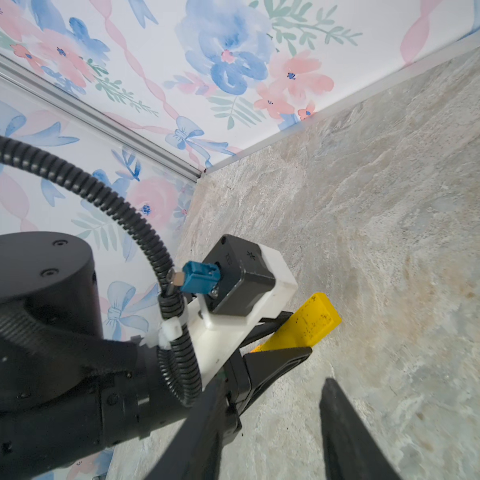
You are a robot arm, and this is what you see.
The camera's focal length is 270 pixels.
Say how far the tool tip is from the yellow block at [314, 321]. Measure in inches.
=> Roughly 5.6 in.
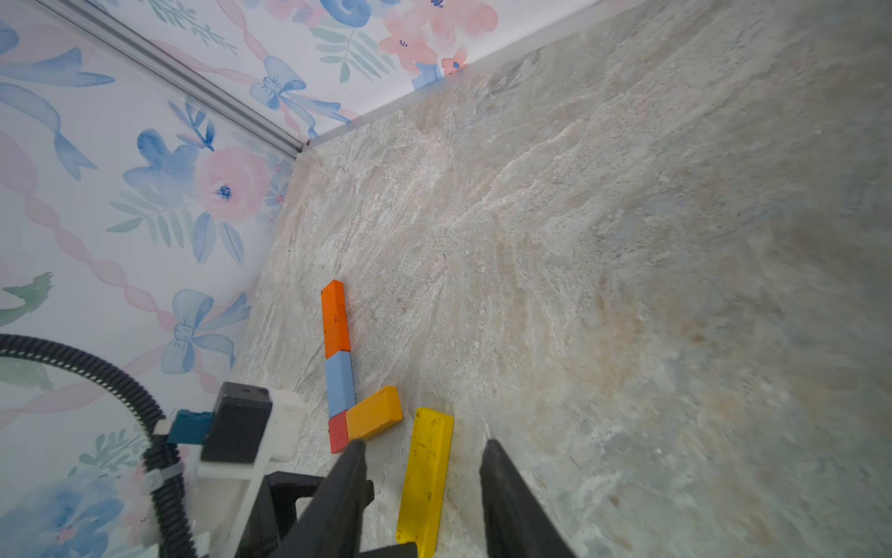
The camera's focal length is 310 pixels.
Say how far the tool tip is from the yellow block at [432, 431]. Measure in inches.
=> Roughly 6.2 in.
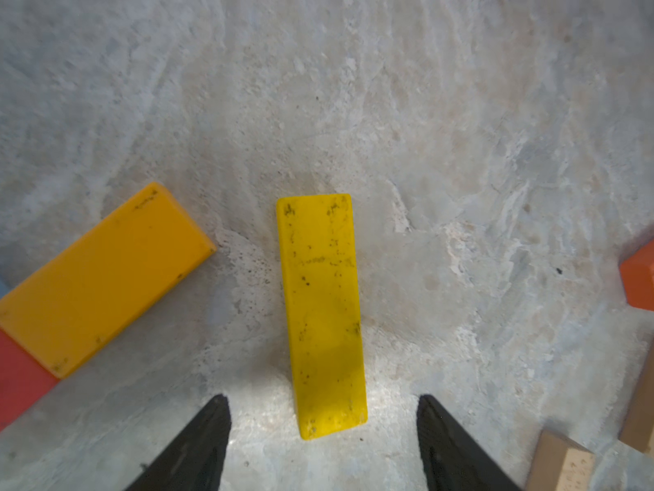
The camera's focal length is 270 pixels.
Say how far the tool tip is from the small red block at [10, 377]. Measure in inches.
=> Roughly 3.9 in.
